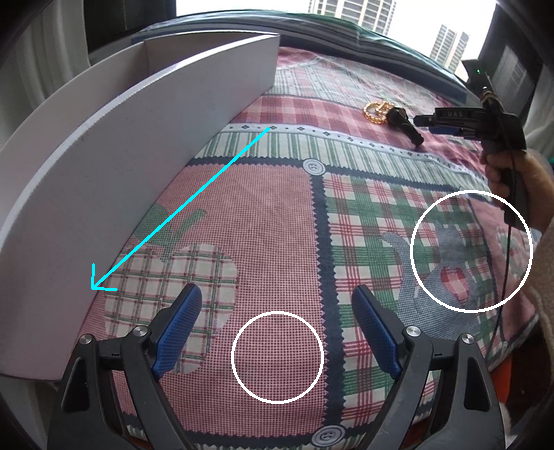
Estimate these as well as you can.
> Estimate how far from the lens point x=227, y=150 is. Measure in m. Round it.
0.21 m.
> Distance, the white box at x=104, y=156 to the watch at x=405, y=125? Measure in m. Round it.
0.36 m.
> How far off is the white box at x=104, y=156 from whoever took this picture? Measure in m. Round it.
0.10 m.
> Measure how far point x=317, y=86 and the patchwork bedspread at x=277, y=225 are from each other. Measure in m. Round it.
0.32 m.
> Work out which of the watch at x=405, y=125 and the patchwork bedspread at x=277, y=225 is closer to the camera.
The patchwork bedspread.
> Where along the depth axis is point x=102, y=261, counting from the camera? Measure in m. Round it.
0.12 m.
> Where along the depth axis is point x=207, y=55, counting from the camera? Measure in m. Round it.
0.14 m.
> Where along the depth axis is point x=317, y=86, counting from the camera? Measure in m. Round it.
0.33 m.
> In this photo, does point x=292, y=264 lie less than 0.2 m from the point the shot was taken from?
Yes.
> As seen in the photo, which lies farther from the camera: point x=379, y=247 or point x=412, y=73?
Point x=412, y=73.
